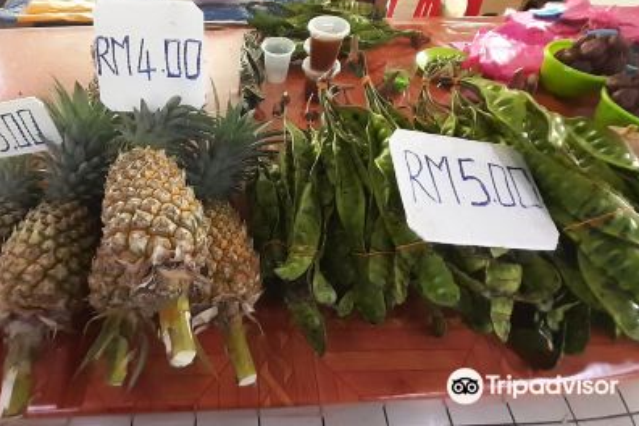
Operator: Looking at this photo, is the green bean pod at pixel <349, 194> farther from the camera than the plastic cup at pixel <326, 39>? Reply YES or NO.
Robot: NO.
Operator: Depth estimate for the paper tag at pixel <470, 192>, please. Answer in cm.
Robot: 62.1 centimetres.
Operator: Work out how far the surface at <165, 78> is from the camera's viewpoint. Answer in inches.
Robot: 25.0 inches.
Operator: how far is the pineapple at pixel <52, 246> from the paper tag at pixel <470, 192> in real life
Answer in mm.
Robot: 450 millimetres.
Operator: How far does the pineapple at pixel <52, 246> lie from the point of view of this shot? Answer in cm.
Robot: 57.6 centimetres.
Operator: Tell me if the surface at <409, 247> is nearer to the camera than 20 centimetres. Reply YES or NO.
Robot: NO.
